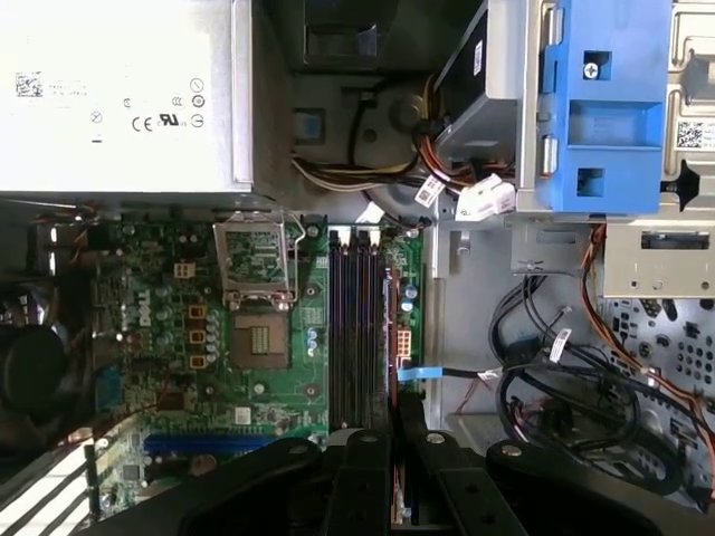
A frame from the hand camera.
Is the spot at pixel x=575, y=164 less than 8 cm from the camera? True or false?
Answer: false
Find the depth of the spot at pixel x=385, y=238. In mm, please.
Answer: roughly 321 mm
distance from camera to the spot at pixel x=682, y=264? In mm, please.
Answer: roughly 180 mm
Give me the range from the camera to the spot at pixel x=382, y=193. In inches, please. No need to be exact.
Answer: roughly 13 in
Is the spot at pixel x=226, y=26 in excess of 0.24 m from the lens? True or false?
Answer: false
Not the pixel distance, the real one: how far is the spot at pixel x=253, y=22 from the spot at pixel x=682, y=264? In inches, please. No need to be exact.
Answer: roughly 8 in
